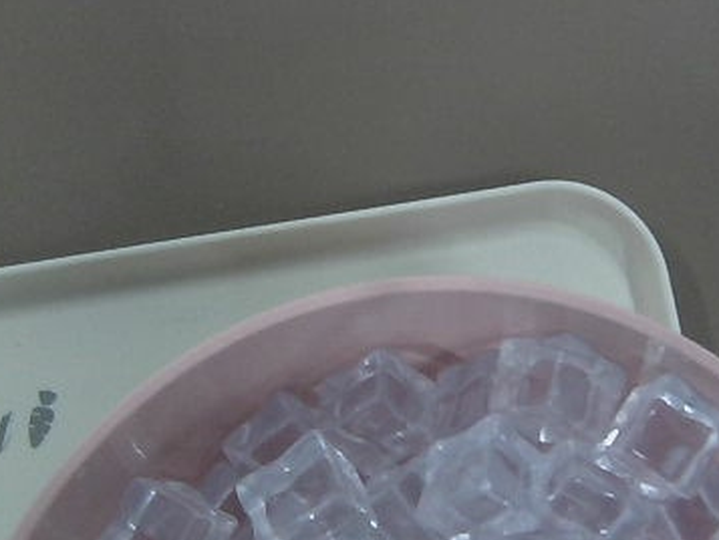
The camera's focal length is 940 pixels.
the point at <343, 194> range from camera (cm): 30
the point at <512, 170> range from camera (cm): 30
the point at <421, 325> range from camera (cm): 22
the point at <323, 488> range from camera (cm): 23
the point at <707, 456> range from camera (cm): 21
